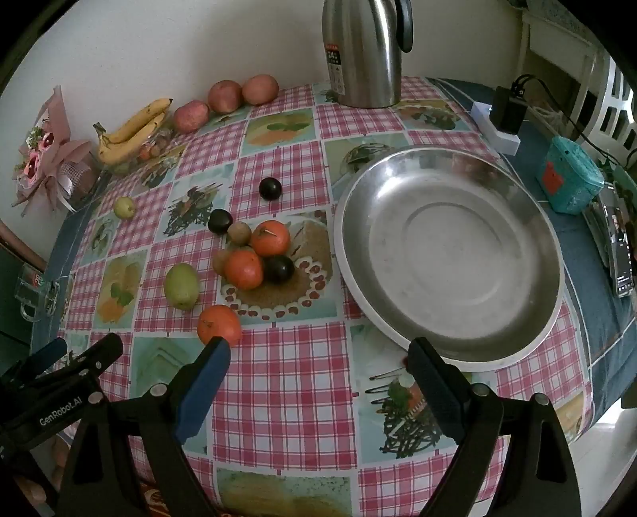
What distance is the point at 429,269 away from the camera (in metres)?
0.204

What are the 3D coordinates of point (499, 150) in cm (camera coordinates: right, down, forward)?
(26.9, -18.3, 25.1)

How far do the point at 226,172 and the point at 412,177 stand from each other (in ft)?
0.813

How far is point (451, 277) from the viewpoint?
0.197 m

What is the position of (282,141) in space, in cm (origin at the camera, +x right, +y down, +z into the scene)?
(-5.1, -19.2, 31.6)

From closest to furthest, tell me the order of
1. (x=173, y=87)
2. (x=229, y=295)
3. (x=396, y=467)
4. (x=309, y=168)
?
(x=396, y=467) < (x=229, y=295) < (x=309, y=168) < (x=173, y=87)

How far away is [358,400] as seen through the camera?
0.546 feet

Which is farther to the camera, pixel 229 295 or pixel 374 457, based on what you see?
pixel 229 295

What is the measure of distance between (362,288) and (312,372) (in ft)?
0.254

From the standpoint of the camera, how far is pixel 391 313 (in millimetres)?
184

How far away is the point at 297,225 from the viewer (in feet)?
0.809

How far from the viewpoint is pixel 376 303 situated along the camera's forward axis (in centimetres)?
18.0

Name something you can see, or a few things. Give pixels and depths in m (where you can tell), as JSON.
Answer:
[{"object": "empty steel dish", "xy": [450, 255], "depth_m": 0.206}, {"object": "large green fruit", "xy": [182, 285], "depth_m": 0.205}, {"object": "teal box", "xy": [569, 179]}]

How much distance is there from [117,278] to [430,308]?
0.397 meters

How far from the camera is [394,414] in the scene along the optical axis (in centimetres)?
15.6

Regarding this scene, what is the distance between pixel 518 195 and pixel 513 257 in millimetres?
74

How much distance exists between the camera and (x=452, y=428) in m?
0.060
